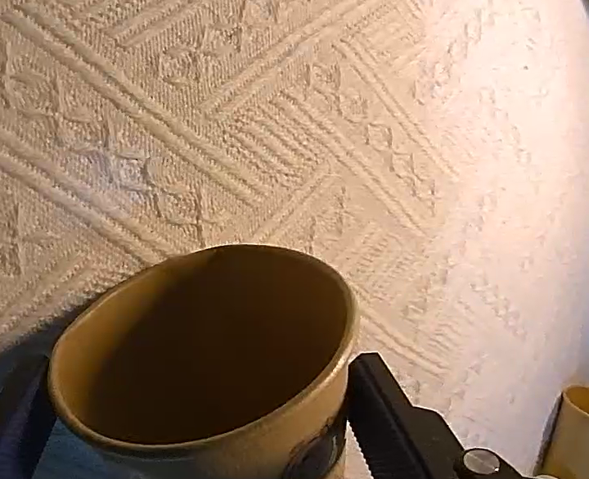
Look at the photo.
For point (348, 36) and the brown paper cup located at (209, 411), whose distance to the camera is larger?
Point (348, 36)
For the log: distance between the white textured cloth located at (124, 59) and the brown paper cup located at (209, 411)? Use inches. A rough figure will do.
4 inches
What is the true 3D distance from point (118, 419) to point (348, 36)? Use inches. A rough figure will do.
6 inches
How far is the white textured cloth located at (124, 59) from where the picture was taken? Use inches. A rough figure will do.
5 inches
